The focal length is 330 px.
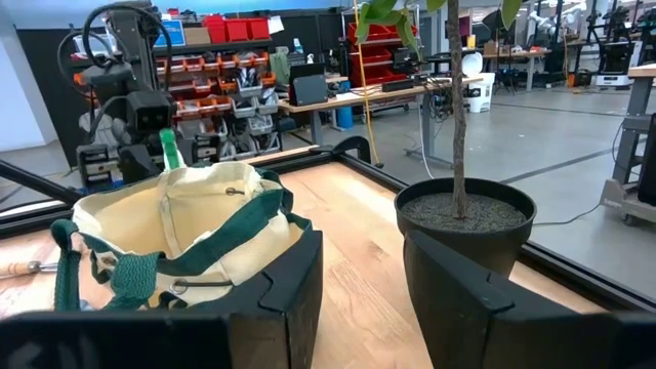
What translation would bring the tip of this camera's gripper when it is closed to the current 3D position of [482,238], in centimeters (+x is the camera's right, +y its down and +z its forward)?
(10.7, 2.2, 14.7)

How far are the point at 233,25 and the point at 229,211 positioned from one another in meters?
2.05

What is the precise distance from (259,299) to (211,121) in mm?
2298

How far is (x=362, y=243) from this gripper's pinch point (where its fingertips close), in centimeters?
34.1

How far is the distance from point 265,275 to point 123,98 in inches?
19.05

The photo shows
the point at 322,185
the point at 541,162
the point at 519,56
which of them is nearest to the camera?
the point at 322,185

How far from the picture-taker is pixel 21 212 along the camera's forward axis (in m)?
0.60

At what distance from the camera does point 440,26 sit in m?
4.69

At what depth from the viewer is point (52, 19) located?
357.3cm

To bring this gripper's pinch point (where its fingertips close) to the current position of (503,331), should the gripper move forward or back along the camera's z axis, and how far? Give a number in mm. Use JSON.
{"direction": "back", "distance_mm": 54}

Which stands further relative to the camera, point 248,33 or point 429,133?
point 429,133

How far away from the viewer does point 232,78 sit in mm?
2132

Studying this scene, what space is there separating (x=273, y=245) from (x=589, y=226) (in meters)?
2.22

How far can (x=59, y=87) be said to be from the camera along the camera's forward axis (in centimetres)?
327.9

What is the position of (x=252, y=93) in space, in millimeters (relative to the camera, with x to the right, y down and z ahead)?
(-494, -588, 2110)

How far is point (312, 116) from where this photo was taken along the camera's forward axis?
2.53 metres

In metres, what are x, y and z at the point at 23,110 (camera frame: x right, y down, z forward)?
(-3.677, -0.912, 3.941)

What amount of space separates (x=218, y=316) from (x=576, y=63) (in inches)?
254.87

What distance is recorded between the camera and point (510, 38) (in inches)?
206.11

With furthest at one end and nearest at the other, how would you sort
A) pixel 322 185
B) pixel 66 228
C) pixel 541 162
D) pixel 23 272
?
pixel 541 162, pixel 322 185, pixel 23 272, pixel 66 228

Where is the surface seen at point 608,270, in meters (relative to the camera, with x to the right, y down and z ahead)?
(1.277, 0.385, 1.514)

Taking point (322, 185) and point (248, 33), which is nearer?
point (322, 185)

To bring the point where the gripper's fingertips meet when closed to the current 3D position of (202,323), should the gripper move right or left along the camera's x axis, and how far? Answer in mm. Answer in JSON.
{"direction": "left", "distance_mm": 24}

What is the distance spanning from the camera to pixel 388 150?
347.2cm

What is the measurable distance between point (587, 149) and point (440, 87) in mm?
1504

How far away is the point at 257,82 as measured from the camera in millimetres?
2110

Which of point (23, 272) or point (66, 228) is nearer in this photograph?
point (66, 228)
